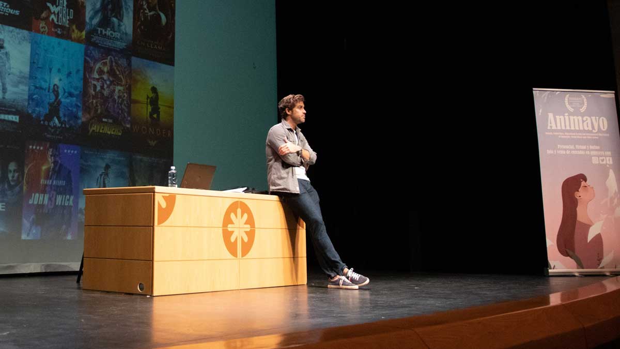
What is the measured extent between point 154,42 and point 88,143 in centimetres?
147

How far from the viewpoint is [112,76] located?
6254mm

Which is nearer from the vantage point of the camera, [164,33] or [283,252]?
[283,252]

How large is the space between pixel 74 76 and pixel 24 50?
20.6 inches

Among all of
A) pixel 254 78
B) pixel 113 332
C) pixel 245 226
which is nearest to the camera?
pixel 113 332

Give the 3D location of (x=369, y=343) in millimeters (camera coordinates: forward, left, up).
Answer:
(1271, -130, -371)

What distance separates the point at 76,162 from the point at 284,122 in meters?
2.67

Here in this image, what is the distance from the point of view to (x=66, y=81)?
586 cm

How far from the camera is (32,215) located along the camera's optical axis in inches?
218

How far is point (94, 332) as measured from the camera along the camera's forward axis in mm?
2107

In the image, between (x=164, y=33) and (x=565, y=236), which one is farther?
(x=164, y=33)

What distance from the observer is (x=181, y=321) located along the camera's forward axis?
239 centimetres

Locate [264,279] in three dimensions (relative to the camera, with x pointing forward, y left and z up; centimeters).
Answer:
(431, 34, -78)

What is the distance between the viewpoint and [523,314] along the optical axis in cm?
170

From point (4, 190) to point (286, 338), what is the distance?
4.90 metres

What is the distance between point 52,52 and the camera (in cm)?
579

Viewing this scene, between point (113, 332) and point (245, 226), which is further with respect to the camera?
point (245, 226)

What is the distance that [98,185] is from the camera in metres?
6.05

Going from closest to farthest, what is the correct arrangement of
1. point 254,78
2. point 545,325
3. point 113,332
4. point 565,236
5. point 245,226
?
1. point 545,325
2. point 113,332
3. point 245,226
4. point 565,236
5. point 254,78

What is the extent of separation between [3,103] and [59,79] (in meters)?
0.61

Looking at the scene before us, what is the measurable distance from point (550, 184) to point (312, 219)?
250cm

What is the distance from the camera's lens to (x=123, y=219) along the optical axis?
376 cm

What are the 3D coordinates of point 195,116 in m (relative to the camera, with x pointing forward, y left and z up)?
(6.99, 1.39, 0.70)
